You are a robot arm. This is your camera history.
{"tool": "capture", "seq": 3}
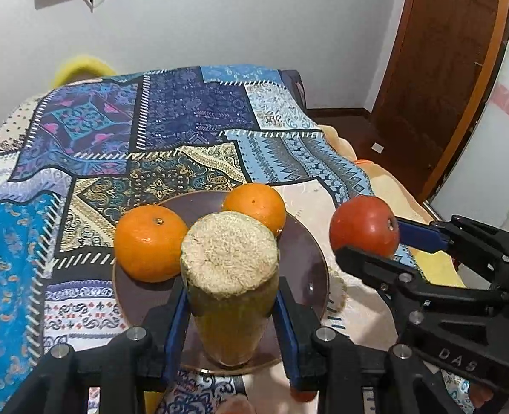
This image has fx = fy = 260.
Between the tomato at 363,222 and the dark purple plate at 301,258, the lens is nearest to the tomato.
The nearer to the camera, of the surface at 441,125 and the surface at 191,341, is the surface at 191,341.
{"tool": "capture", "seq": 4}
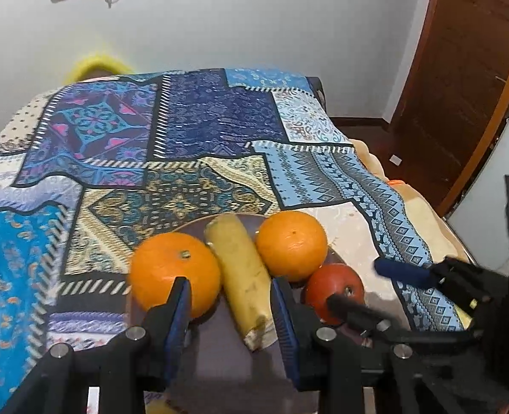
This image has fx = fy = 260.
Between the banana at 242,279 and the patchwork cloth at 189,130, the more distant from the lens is the patchwork cloth.
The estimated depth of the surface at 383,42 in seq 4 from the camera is 143cm.
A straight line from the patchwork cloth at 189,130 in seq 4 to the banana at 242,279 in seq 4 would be 28cm long.
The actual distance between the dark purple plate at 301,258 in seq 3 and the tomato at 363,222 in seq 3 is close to 12cm.
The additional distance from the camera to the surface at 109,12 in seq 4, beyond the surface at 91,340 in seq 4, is 59cm.
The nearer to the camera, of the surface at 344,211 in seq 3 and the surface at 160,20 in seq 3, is the surface at 344,211 in seq 3.
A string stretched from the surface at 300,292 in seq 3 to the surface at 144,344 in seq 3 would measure 18cm.
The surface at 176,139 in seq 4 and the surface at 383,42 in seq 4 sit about 183cm from each other.
